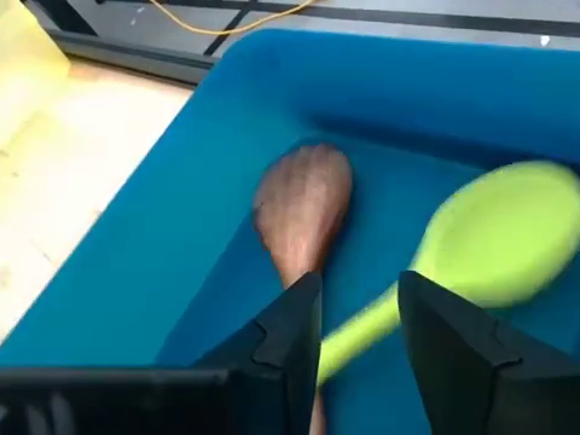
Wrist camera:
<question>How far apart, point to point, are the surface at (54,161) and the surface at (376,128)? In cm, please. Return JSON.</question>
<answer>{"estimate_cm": 28.3}</answer>
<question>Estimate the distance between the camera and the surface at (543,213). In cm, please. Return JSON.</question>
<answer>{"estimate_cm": 14.7}</answer>
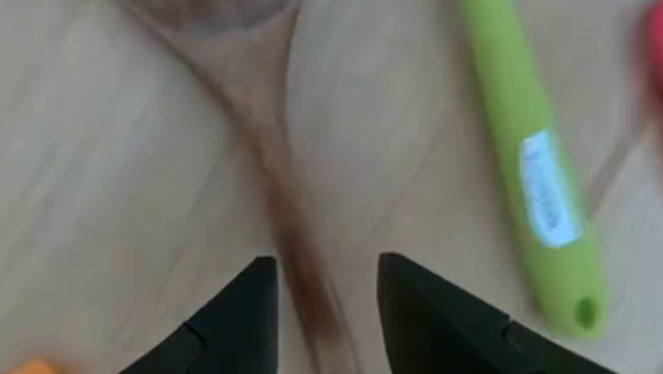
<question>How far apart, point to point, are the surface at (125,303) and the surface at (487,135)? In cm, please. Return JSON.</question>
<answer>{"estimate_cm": 10.6}</answer>
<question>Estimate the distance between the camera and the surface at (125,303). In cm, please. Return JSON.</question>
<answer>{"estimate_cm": 13.0}</answer>
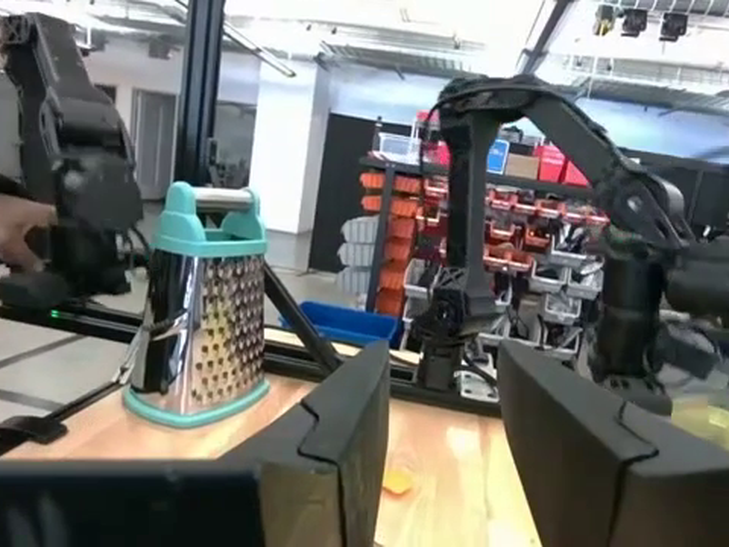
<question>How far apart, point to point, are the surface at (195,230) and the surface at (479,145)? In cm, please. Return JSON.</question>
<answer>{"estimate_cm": 33.8}</answer>
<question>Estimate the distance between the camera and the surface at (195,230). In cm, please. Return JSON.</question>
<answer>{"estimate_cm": 49.0}</answer>
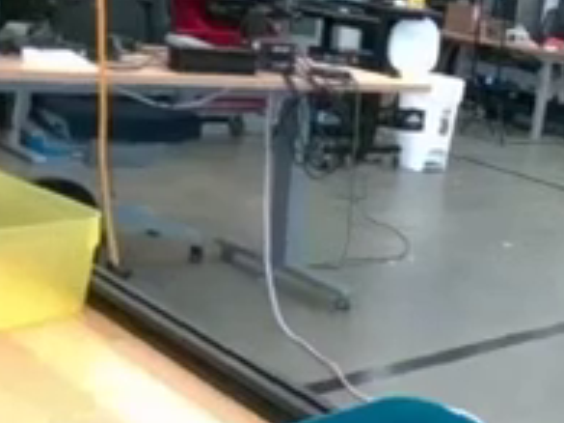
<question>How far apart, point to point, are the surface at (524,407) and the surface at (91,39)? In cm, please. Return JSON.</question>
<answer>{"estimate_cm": 157.7}</answer>
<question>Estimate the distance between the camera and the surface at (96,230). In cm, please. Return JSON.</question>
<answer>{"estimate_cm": 64.6}</answer>
